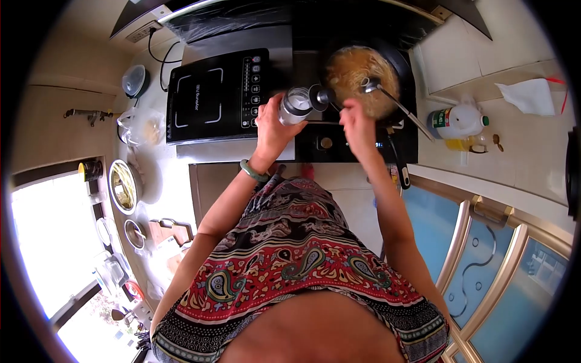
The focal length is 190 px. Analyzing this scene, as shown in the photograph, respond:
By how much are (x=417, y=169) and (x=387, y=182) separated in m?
0.588

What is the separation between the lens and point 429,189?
0.887m

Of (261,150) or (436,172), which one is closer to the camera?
(261,150)

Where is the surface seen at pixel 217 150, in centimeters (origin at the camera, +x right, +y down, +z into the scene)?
(-25.1, -7.7, 55.7)

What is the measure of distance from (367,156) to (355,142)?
0.039m

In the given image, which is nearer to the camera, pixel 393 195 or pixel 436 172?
pixel 393 195

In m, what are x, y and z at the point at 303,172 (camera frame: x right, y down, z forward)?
(0.050, -0.015, 1.376)

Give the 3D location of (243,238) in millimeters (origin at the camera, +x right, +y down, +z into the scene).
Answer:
(-89, 107, 294)

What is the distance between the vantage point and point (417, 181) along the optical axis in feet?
2.910

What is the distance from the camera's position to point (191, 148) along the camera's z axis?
1.778 ft

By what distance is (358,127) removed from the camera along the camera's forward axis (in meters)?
0.351

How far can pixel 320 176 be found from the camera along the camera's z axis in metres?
1.585

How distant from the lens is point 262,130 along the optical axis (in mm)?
363

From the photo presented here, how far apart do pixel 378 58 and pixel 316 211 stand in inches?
21.55

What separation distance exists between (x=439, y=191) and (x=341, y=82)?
2.781 ft

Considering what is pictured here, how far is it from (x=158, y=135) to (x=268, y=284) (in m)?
0.772

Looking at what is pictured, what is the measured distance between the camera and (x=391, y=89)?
1.725ft

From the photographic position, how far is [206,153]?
555 millimetres

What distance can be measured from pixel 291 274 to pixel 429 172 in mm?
874

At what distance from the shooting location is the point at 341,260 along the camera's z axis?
240mm
